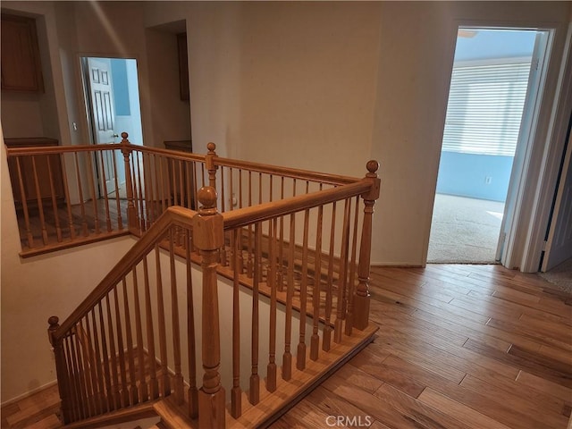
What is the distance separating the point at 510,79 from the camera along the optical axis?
5.74m

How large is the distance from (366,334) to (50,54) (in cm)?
498

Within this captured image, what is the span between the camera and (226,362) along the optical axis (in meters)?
3.13

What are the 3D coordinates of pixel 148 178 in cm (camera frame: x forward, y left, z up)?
(370, 141, 37)

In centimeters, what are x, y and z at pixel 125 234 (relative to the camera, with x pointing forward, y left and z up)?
(393, 175, -22)

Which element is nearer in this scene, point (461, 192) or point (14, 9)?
point (14, 9)

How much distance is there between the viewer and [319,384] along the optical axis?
1.79 metres

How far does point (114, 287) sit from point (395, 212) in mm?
2326

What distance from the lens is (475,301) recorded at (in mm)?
2688

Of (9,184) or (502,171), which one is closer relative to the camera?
(9,184)

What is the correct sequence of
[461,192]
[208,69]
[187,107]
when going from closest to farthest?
1. [208,69]
2. [187,107]
3. [461,192]

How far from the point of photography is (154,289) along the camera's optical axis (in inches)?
149

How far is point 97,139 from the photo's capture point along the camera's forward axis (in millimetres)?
5250

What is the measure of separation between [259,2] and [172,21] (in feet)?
5.62

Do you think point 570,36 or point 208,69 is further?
point 208,69

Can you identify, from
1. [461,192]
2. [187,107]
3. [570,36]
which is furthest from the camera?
[461,192]

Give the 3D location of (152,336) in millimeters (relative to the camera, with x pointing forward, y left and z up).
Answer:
(1682, 623, -569)

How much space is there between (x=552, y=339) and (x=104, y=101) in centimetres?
597

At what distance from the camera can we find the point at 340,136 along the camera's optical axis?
3.16 meters

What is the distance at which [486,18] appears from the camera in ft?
9.18

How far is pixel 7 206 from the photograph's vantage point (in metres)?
2.90

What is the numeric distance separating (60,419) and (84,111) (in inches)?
149

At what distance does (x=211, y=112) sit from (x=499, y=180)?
4967 mm
